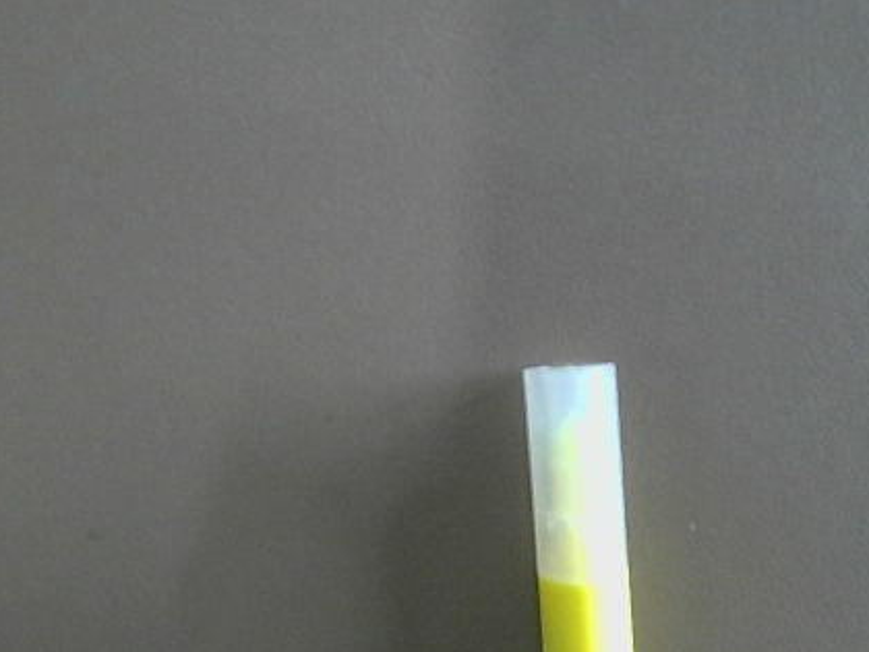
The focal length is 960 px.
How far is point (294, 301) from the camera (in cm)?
16.8
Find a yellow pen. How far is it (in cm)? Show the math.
Location: (572, 400)
Endpoints: (543, 632), (630, 626)
Size in the image = sqrt((630 - 543)^2 + (632 - 626)^2) = 87 px
Real size ≈ 1.5 cm
Distance from the camera = focal length * real size / size in the image = 960 * 1.5 / 87 = 16.6 cm
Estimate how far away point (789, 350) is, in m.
0.168
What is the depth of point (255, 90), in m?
0.165
